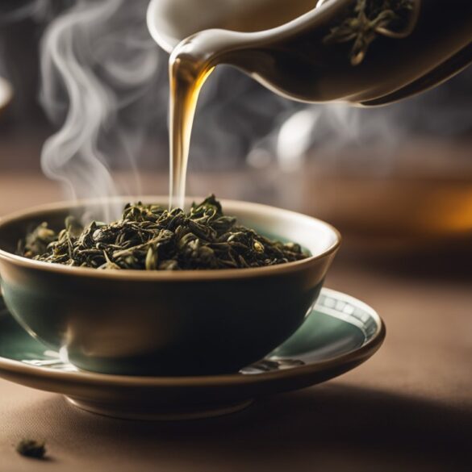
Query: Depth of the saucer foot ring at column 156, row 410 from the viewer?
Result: Estimated at 422 mm.
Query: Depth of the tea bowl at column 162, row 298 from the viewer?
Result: Estimated at 402 mm.
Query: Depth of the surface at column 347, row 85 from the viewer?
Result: Estimated at 435 mm.
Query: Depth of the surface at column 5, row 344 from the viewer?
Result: Estimated at 459 mm.
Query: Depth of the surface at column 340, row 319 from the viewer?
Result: Estimated at 463 mm.
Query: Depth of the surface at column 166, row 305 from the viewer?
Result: Estimated at 402 mm.
